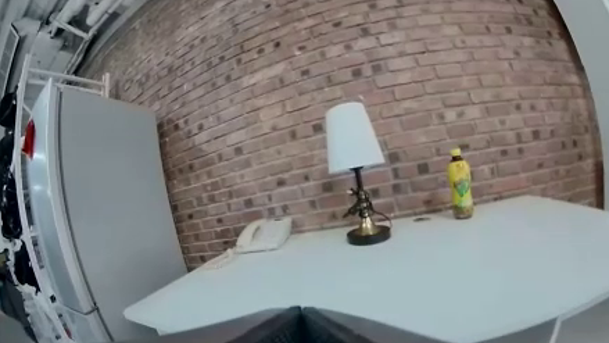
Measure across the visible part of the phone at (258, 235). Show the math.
Real size ≈ 18.8 cm
Edges: (239, 238), (290, 232)
Size in the image = √((290 - 239)² + (238 - 232)²) = 51 px
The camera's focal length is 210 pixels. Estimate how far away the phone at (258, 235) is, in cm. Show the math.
Depth = focal length × real size / size in the image = 210 × 18.8 / 51 = 77.4 cm
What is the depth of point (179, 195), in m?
1.005
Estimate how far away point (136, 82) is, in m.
1.004
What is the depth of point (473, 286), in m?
0.264
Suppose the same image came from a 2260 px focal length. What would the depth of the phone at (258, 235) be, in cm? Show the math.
Depth = focal length × real size / size in the image = 2260 × 18.8 / 51 = 833.1 cm
